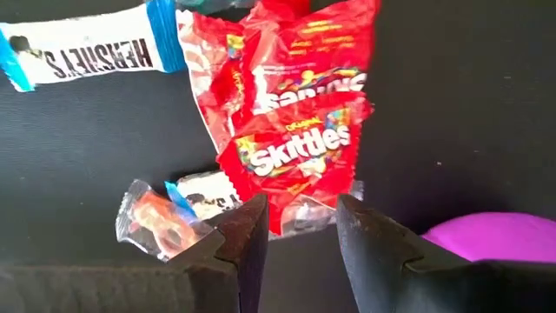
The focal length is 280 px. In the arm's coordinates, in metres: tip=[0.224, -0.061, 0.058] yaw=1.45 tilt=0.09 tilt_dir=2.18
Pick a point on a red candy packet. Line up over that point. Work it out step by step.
Red candy packet: at (287, 159)
Going straight down, the gripper lands at: (293, 172)
Offset right in the image ≈ -0.004 m
Offset up in the image ≈ 0.008 m
Image right, in the arm's axes = (cos(yaw), sin(yaw)) = (cos(1.45), sin(1.45)) = (0.121, 0.993)
Image up, in the arm's axes = (-sin(yaw), cos(yaw)) = (-0.993, 0.121)
Move = offset right · image right + offset up · image up = -0.004 · (0.121, 0.993) + 0.008 · (-0.993, 0.121) = (-0.008, -0.003) m
Target = tip + move = (0.224, -0.061) + (-0.008, -0.003) = (0.216, -0.064) m
Length of the move = √((-0.008)² + (-0.003)²) = 0.009 m
Already lined up (within 0.02 m)? 0.009 < 0.02, so yes
